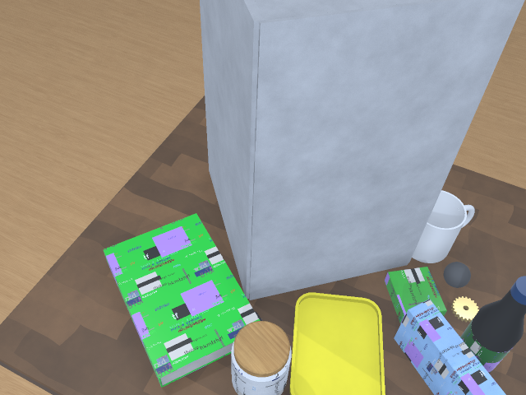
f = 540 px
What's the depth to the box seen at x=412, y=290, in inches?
about 34.4 in

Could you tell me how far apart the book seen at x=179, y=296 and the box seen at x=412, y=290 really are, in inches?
about 14.6 in

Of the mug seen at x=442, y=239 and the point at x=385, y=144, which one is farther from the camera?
the mug seen at x=442, y=239

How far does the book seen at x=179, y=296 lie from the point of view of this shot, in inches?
about 33.2 in

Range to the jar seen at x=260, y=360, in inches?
about 27.8 in

